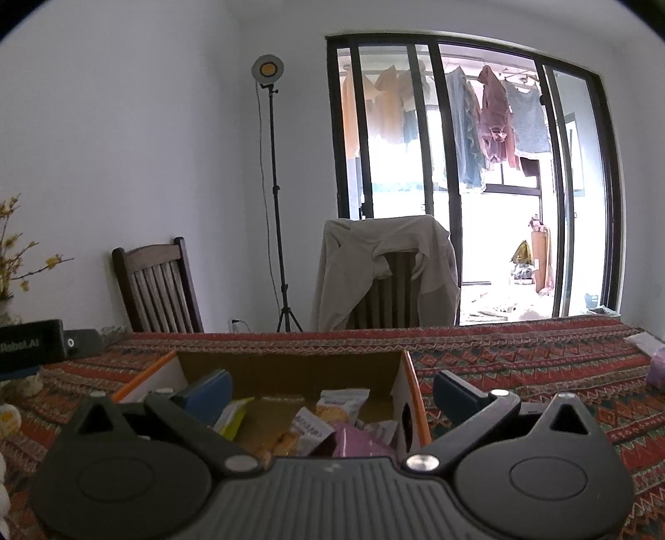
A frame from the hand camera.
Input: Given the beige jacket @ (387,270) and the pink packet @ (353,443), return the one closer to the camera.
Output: The pink packet, it seems.
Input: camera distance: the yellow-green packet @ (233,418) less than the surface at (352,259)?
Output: yep
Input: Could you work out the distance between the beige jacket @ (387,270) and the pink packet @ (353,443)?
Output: The distance is about 929 mm.
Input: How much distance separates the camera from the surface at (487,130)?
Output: The surface at (487,130) sits about 2219 mm away.
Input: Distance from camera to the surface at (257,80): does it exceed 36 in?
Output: yep
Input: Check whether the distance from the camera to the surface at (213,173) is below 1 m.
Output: nope
